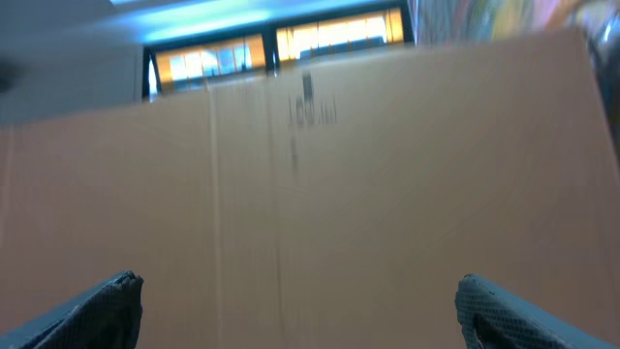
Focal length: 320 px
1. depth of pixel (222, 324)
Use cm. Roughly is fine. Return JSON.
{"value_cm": 67}
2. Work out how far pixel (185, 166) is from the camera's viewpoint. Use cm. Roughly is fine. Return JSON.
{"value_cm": 74}
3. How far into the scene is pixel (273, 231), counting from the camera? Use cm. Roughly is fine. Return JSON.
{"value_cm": 68}
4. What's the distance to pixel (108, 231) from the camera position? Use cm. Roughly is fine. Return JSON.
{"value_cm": 75}
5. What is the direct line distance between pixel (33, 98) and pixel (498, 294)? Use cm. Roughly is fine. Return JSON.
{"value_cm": 375}
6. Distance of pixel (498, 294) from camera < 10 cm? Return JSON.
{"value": true}
